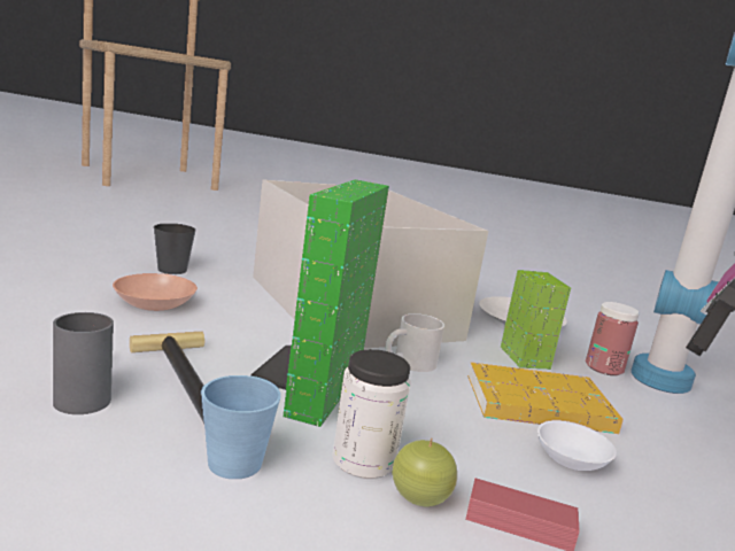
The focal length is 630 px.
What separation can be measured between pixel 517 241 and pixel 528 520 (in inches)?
64.93

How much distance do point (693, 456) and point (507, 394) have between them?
274 mm

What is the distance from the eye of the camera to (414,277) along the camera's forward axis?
1.106m

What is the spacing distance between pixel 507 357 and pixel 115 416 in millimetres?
688

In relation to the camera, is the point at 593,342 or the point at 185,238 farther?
the point at 185,238

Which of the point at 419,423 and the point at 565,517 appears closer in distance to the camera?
the point at 565,517

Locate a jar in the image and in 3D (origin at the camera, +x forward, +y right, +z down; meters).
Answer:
(371, 413), at (0.705, 0.005, 0.156)

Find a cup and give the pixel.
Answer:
[238,429]

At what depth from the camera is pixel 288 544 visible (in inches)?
24.11

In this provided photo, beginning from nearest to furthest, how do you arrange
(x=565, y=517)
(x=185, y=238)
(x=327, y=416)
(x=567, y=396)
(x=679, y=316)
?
(x=565, y=517)
(x=327, y=416)
(x=567, y=396)
(x=679, y=316)
(x=185, y=238)

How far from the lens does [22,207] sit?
1.692 meters

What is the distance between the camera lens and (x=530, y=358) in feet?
3.679

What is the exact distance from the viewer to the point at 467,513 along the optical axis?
2.250 feet

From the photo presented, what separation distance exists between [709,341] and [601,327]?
1.321 feet

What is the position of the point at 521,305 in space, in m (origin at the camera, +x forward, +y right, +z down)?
(1.132, 0.279, 0.055)

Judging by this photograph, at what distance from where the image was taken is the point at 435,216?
1.288 meters

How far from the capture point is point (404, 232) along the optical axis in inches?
42.00

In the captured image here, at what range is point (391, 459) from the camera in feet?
2.414

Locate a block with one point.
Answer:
[524, 514]

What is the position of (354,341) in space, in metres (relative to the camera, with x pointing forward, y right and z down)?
(0.919, -0.019, 0.097)
